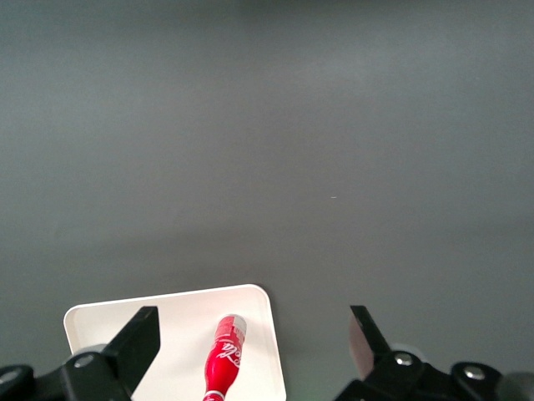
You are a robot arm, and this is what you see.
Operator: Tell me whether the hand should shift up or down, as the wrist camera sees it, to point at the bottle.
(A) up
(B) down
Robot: B
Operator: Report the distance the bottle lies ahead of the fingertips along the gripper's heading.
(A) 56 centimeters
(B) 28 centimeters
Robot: B
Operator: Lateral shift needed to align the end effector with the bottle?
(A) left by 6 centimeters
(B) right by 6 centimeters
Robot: A
